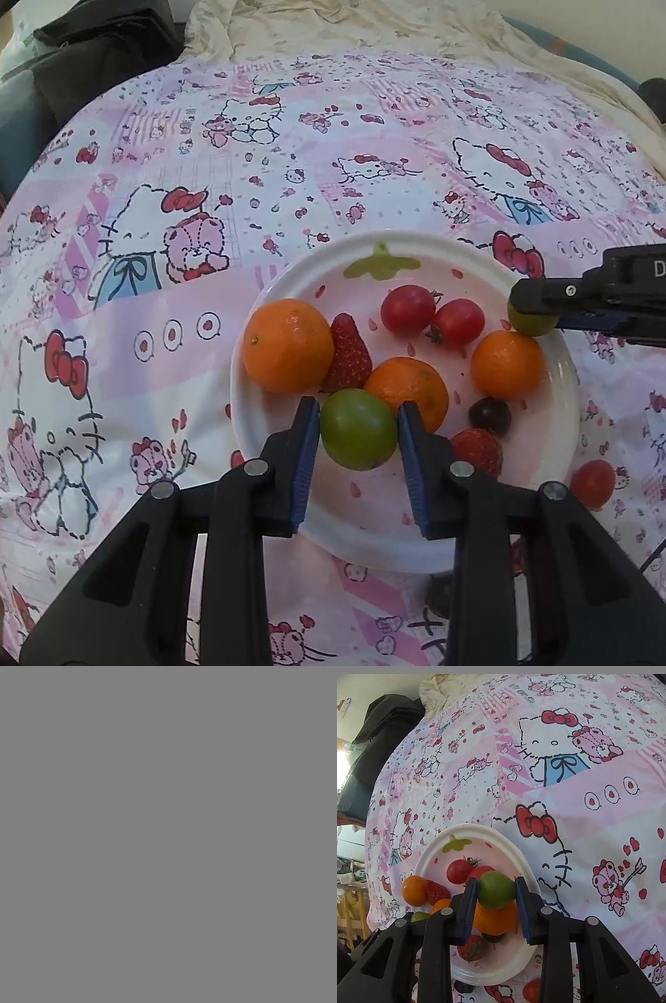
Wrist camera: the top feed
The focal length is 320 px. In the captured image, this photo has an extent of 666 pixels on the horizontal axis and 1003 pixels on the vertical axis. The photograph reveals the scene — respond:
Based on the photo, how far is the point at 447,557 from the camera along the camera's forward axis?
0.365 ft

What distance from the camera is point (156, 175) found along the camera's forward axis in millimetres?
236

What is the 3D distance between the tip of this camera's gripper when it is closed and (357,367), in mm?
28

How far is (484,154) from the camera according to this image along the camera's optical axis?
0.894 feet

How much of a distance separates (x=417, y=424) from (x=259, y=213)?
18.6cm

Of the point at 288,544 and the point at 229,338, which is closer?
the point at 288,544

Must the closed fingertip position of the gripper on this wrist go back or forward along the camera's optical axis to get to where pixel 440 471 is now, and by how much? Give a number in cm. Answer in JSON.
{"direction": "back", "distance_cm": 5.3}

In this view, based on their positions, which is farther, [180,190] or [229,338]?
[180,190]

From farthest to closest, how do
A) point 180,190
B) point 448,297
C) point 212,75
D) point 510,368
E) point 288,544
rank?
point 212,75, point 180,190, point 448,297, point 510,368, point 288,544

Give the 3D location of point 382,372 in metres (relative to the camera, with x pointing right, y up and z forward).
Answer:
(0.023, -0.019, 0.145)

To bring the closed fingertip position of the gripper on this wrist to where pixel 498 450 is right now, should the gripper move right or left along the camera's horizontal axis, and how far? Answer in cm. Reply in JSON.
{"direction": "right", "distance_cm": 7.1}

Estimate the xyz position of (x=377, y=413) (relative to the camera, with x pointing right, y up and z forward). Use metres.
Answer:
(0.017, -0.030, 0.115)

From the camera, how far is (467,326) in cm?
17.2

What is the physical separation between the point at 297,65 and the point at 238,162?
431 mm

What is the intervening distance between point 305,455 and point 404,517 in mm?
85

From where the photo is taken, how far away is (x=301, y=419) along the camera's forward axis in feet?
0.341

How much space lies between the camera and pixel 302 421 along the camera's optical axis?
0.103m

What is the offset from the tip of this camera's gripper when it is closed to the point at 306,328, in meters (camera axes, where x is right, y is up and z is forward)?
(-0.021, 0.035, 0.006)

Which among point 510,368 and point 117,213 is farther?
point 117,213

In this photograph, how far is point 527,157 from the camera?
0.279m

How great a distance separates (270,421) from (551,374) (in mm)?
170

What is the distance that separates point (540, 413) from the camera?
6.27 inches

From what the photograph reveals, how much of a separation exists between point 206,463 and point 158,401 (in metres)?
0.047

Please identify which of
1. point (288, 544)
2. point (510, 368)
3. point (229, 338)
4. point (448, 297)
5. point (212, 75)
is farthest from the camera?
point (212, 75)

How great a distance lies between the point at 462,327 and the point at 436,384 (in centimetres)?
4.9

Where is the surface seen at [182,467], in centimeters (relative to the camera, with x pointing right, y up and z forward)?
(-8.3, -7.3, 14.7)

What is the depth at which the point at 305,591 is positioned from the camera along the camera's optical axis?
0.115 metres
